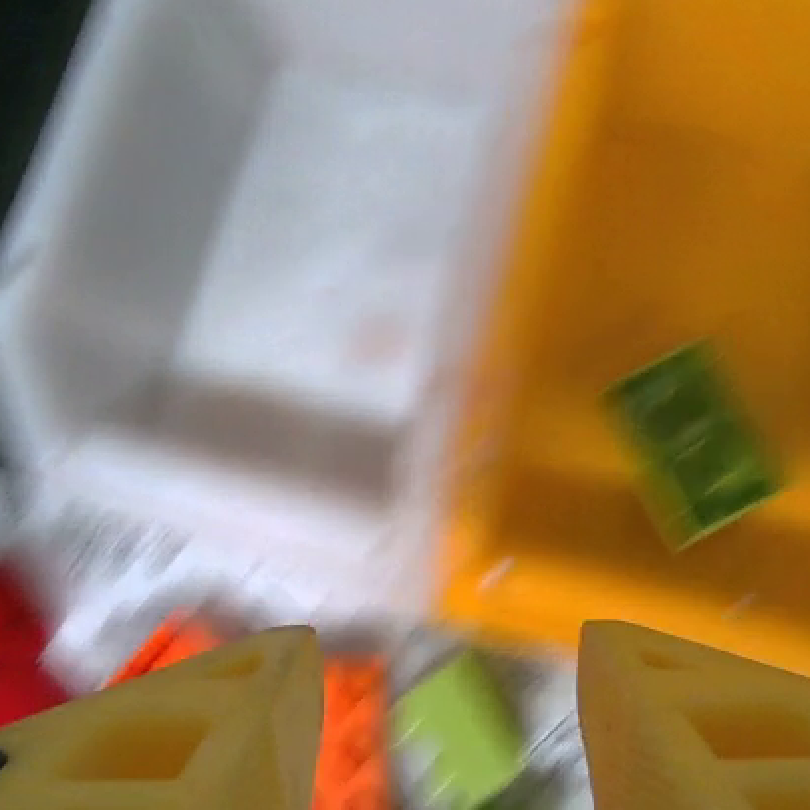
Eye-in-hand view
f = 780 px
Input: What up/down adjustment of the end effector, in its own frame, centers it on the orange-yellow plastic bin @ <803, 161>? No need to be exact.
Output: Up by 1 in.
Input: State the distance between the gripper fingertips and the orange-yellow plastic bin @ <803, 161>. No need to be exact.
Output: 9 in.
